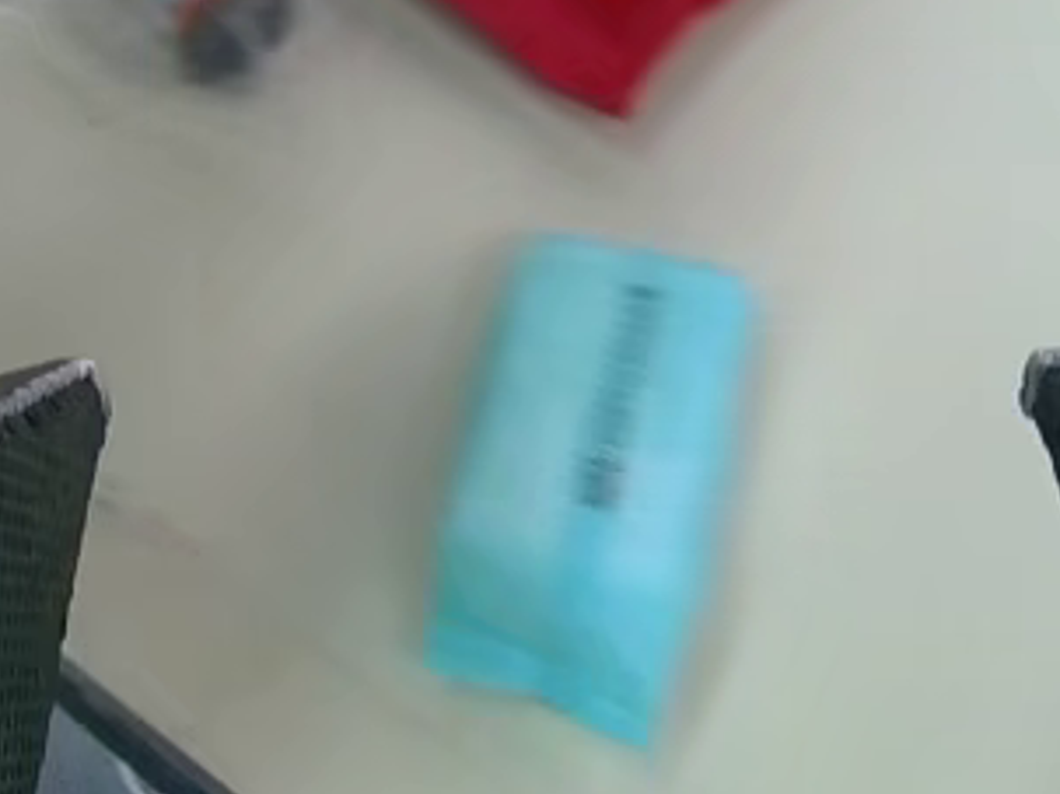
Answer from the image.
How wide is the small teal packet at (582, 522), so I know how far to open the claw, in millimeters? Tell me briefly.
The breadth of the small teal packet at (582, 522) is about 44 millimeters.

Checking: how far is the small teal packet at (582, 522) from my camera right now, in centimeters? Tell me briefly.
The distance between the lens and the small teal packet at (582, 522) is 22.1 centimeters.

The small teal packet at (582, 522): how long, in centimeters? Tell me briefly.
Measured along its longest side, the small teal packet at (582, 522) is about 8.3 centimeters.

